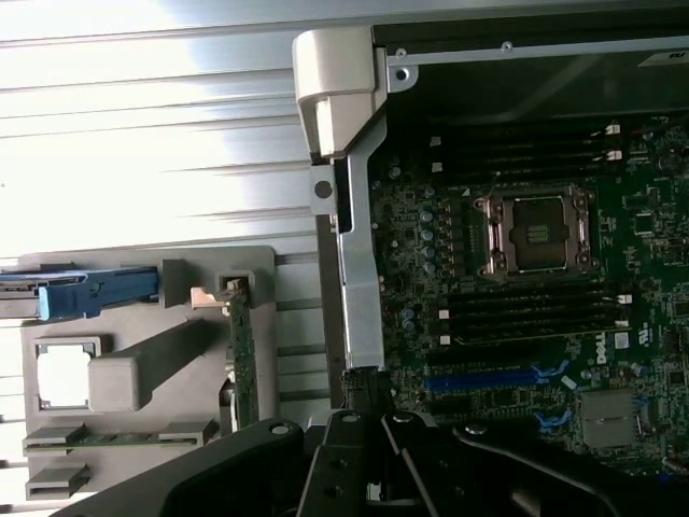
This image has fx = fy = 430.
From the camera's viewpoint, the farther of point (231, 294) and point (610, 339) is point (610, 339).
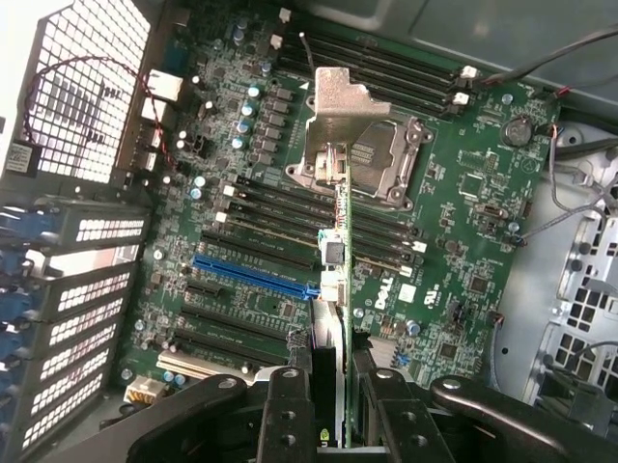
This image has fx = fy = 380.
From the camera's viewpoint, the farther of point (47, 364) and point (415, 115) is point (415, 115).
